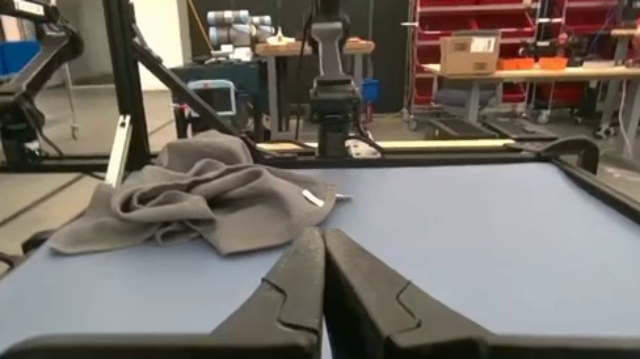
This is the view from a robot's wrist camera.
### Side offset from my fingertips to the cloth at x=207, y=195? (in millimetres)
left: 105

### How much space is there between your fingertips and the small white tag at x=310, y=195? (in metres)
0.443

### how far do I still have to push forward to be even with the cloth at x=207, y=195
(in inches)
15.9

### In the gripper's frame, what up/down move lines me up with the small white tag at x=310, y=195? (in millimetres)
down: 168

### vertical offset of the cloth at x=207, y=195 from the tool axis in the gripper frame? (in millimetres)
down: 166

